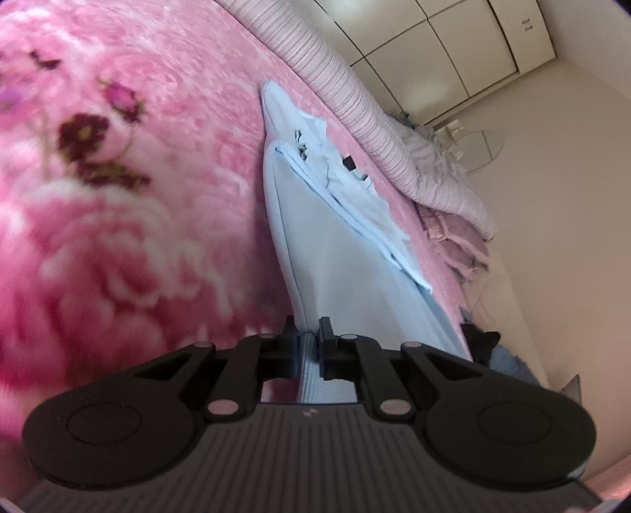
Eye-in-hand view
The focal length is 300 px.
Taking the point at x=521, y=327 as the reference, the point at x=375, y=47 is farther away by 672 millimetres.
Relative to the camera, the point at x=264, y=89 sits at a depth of 413 millimetres.
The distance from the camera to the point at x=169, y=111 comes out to 203 millimetres.
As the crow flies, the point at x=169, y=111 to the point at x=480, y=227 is 1344 millimetres.
